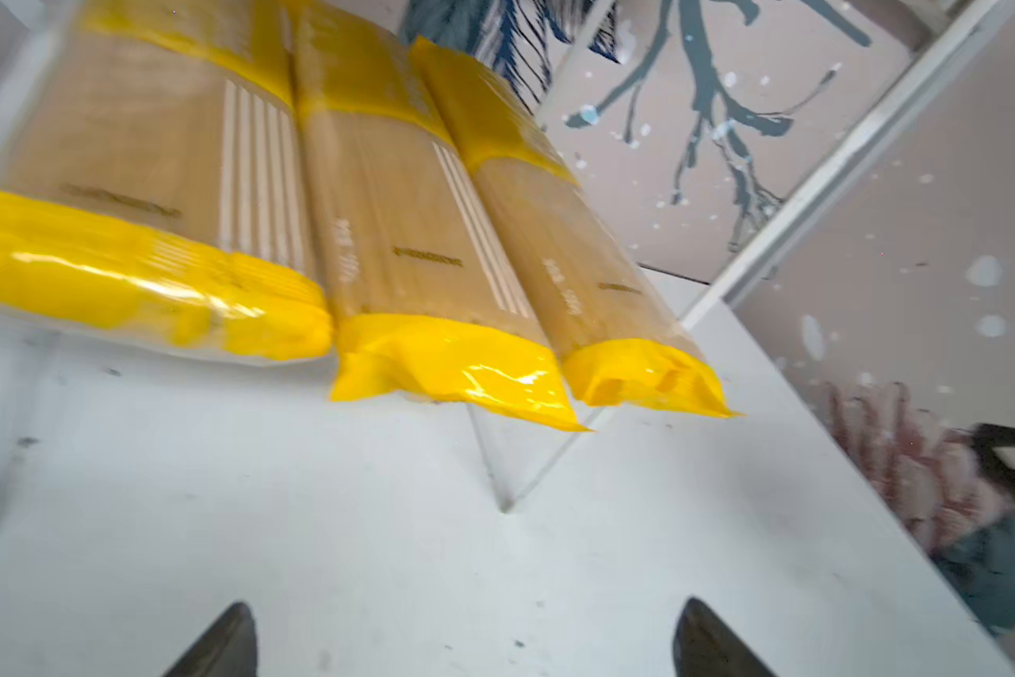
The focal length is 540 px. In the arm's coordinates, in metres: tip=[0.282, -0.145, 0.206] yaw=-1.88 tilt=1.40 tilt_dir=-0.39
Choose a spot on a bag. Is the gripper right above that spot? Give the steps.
Bag: pixel (632, 359)
Where the gripper would land: below the image
Error right in the image: about 0.073 m
Error up in the image: about 0.103 m
Image right, in the arm's axes = (cos(yaw), sin(yaw)) = (cos(-1.88), sin(-1.88)) = (-0.304, -0.953)
Image up, in the arm's axes = (-sin(yaw), cos(yaw)) = (0.953, -0.304)
Move = error right * image right + error up * image up = 0.073 * (-0.304, -0.953) + 0.103 * (0.953, -0.304) = (0.076, -0.101) m
New position = tip + move = (0.282, -0.145) + (0.076, -0.101) = (0.358, -0.246) m
Length of the move = sqrt(0.076^2 + (-0.101)^2) = 0.126 m
Lined up (within 0.02 m)? 0.126 >= 0.02, so no
